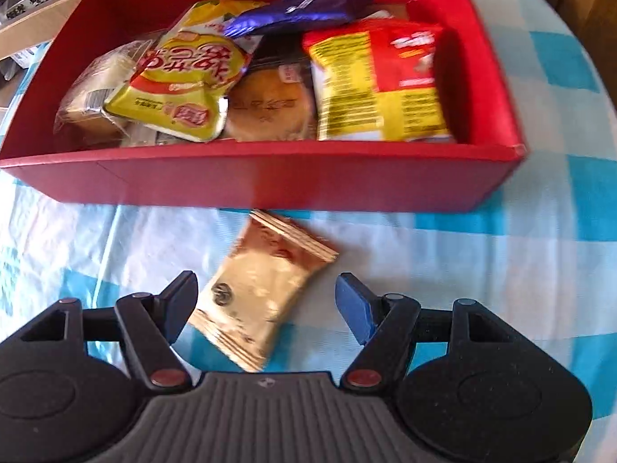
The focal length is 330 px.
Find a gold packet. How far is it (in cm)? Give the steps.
Pixel: (241, 309)
Edges: (218, 347), (298, 227)
Size in pixels = sqrt((298 - 218)^2 + (347 - 227)^2) = 144 px
Real size: about 7.6 cm
Distance = focal length * real size / size in pixels = 330 * 7.6 / 144 = 17.4 cm
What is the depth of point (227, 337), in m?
0.159
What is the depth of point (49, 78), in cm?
19.9
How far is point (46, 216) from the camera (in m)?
0.224
